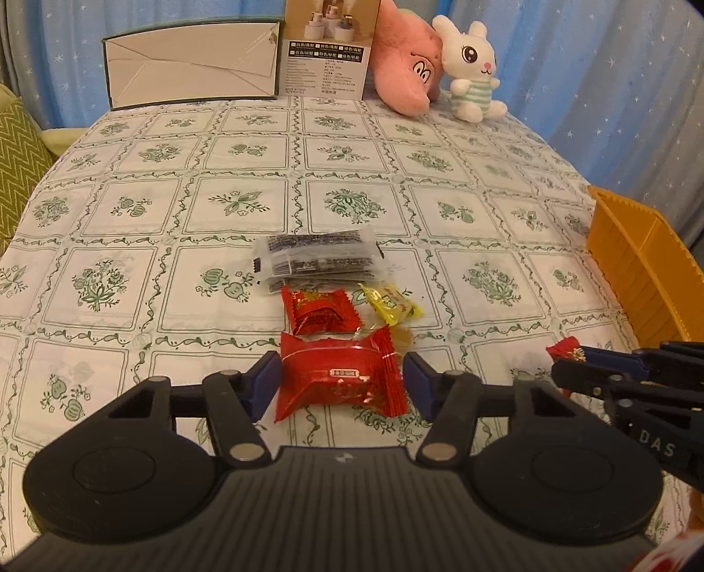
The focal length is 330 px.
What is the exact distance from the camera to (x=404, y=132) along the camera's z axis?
0.40 meters

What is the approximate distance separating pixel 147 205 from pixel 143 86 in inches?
10.84

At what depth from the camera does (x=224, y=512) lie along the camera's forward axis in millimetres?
42

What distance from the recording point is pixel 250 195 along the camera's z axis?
0.27 m

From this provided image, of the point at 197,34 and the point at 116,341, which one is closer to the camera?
the point at 116,341

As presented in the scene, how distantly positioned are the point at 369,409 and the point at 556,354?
12.1 centimetres

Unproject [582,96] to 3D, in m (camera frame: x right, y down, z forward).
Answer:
(0.638, -0.486, 0.603)

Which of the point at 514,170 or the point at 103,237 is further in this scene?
the point at 514,170

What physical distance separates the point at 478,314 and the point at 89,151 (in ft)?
1.48

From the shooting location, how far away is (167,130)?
33.3 centimetres

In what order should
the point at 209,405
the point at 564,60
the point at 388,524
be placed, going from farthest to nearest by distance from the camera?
the point at 564,60 → the point at 209,405 → the point at 388,524

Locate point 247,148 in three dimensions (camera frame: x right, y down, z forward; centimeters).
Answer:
(-10.1, -13.8, 31.9)

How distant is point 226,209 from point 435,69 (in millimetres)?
426

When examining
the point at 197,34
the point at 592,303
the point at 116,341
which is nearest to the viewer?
the point at 116,341

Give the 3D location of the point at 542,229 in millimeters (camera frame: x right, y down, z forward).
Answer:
(221, -54, 315)

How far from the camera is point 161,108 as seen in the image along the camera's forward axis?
380 mm

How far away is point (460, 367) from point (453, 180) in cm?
22.2

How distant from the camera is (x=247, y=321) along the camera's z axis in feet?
0.64

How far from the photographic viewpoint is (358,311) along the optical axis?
0.21 meters

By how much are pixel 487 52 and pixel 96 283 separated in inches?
23.57

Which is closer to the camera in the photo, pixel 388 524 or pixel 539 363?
pixel 388 524

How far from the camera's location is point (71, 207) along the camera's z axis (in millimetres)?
231

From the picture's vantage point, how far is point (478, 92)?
44.5 centimetres
